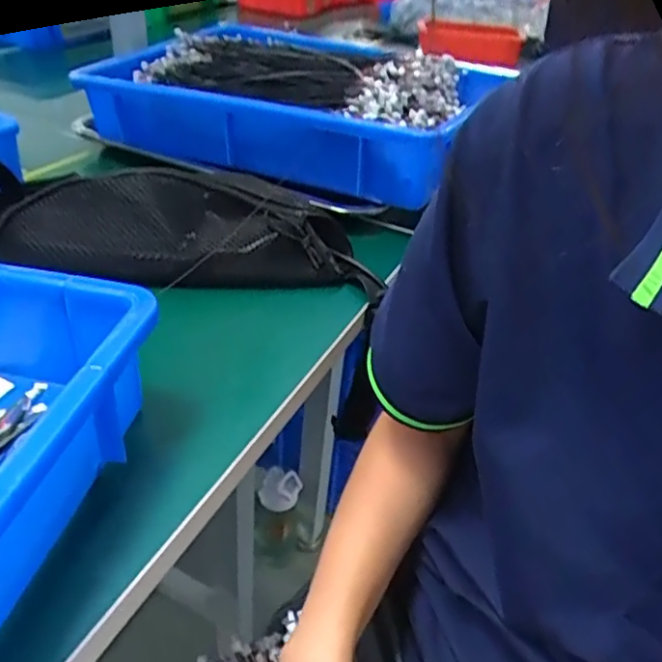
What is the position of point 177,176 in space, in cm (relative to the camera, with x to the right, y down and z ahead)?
(-12.3, -12.4, 47.9)

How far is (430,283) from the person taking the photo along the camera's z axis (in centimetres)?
32.8

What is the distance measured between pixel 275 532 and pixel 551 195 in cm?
84.8

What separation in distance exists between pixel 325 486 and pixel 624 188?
870 millimetres

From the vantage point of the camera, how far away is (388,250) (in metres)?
0.56

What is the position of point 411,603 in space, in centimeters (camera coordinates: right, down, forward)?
(5.6, 19.1, 41.9)

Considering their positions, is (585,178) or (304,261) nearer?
(585,178)

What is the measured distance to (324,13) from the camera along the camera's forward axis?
1602 millimetres

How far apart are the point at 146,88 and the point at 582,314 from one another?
1.805 feet

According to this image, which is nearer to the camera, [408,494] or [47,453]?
[47,453]

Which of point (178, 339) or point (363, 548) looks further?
point (178, 339)

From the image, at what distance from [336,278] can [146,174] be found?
0.557ft

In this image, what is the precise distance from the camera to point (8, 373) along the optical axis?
1.248 feet

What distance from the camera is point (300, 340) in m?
0.52

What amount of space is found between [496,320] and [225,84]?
1.462ft

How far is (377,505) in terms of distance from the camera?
1.268ft

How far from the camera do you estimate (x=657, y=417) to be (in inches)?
9.68

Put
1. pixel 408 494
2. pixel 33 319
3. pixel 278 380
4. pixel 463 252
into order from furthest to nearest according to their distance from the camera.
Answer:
pixel 278 380 → pixel 408 494 → pixel 33 319 → pixel 463 252

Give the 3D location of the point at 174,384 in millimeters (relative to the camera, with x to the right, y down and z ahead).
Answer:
(-129, 44, 494)

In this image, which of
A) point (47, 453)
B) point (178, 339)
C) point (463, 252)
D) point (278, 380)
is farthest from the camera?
point (278, 380)

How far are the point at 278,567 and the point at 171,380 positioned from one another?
70.8 centimetres

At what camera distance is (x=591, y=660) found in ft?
1.01

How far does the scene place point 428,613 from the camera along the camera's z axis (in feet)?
1.34
